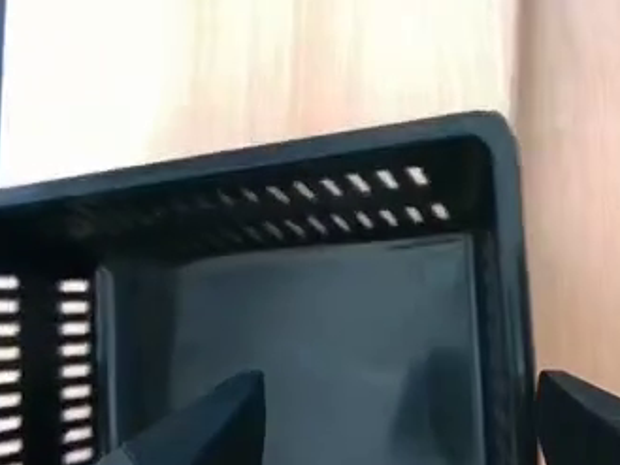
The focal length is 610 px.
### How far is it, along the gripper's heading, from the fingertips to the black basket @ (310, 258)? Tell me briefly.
About 10.5 centimeters.

